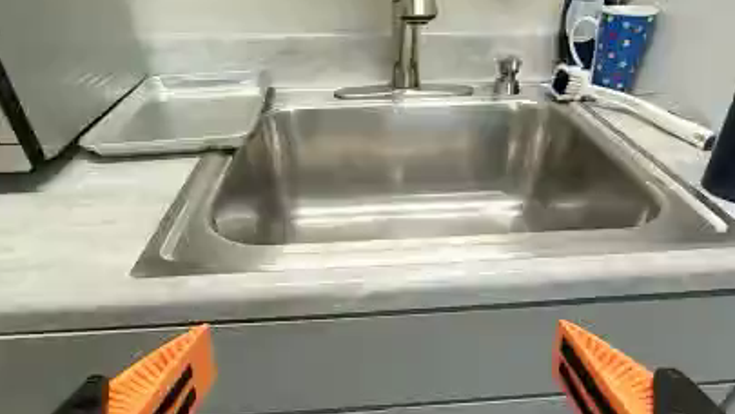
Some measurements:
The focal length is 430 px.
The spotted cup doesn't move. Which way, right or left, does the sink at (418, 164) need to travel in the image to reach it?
Right

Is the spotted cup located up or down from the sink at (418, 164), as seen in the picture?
Up

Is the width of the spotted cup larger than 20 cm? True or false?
False

